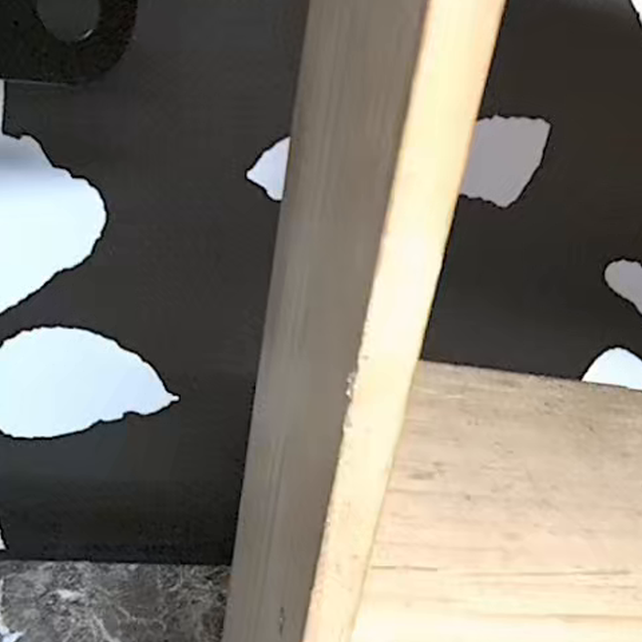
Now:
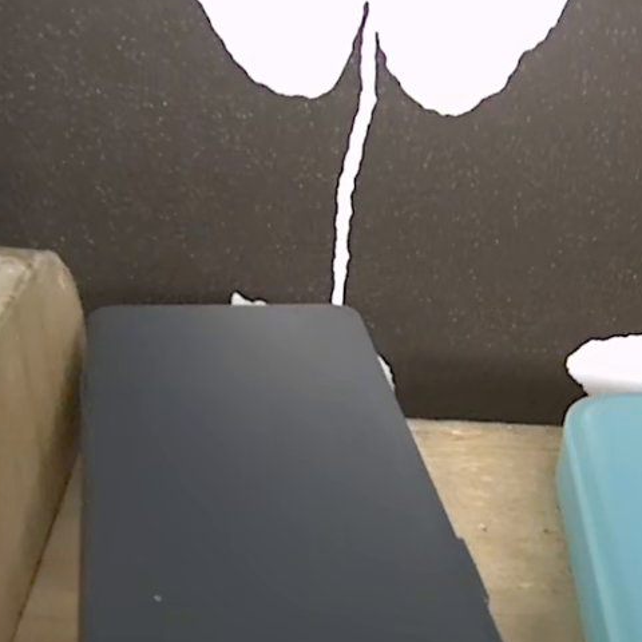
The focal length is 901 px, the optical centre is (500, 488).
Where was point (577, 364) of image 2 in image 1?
out of view
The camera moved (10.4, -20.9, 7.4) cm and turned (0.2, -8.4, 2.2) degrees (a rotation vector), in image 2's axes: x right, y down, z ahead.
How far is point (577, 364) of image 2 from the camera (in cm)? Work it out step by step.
Same point in image 1: out of view, so can't triangulate
Depth by eye ≈ 40.9 cm
